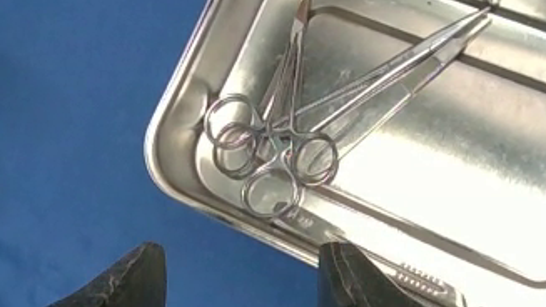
The tray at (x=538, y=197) on the left side of the tool?
Answer:
No
The tray — how far ahead of the fingertips along the approach axis? (in centimeters) Number only.
Answer:
10.9
